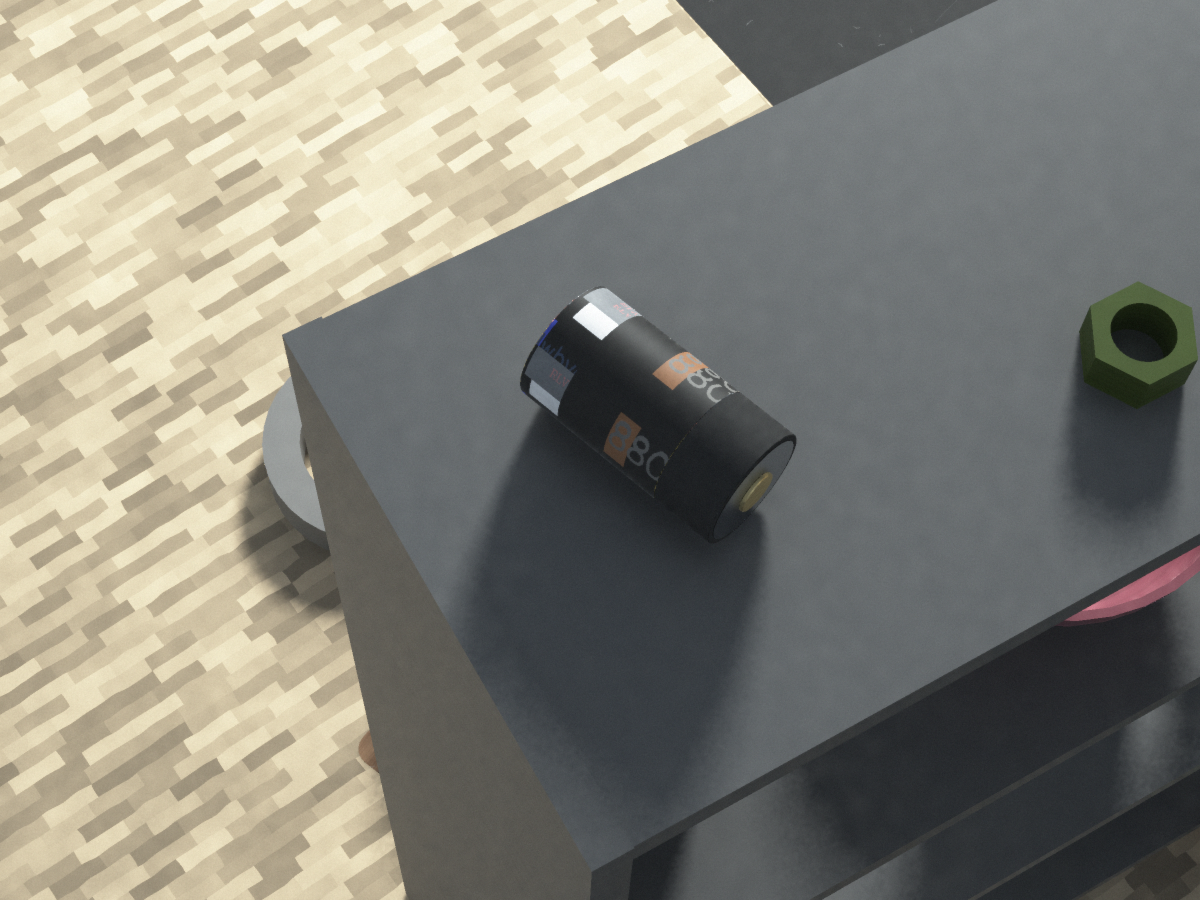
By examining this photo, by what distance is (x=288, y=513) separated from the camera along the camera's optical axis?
1127 millimetres

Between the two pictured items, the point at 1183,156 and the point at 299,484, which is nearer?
the point at 1183,156

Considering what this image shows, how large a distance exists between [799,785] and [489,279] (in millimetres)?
216

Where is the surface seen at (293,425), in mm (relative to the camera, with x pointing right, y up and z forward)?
(-156, 12, 1136)

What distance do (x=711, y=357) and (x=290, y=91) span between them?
2.423 feet

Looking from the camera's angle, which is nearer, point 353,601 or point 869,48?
point 353,601

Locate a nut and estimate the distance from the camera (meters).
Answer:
[1148, 320], 0.568 meters

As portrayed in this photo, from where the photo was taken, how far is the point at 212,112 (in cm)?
124.8

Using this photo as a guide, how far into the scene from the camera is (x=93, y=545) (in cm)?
113.1

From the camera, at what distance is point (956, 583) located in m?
0.542

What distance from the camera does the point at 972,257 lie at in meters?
0.582

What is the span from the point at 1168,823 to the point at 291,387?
486mm

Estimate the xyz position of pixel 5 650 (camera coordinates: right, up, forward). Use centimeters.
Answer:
(-29.5, -9.9, 110.5)

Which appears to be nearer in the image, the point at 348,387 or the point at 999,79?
the point at 348,387

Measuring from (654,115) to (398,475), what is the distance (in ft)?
2.405

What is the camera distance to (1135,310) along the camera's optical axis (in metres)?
0.565

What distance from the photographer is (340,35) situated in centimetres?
127.3

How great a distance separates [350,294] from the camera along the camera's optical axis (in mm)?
1198
